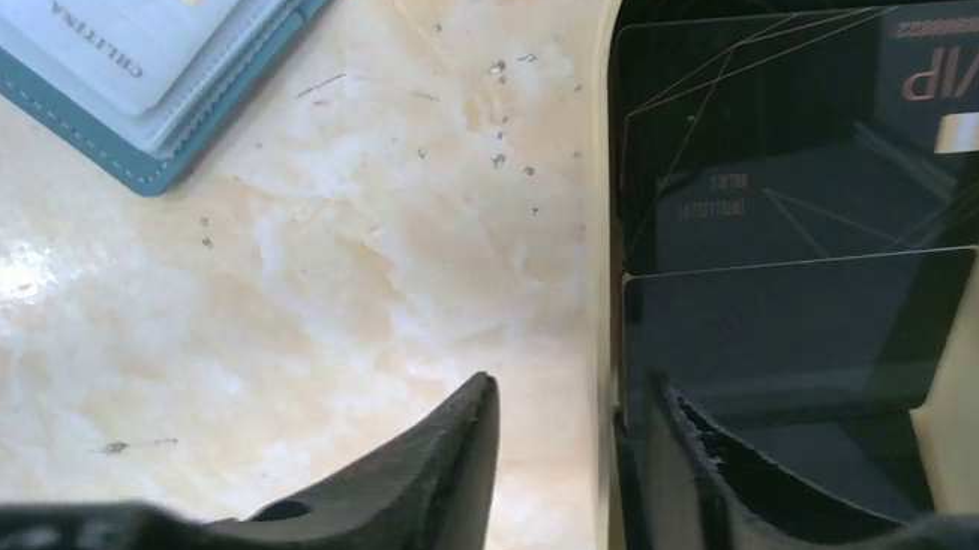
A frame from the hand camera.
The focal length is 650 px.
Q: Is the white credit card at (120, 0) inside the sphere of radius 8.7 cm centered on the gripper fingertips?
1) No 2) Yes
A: 1
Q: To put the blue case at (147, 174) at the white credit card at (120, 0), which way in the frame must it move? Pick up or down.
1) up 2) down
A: 1
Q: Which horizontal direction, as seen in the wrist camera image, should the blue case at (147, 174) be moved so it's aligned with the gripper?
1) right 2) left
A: 1
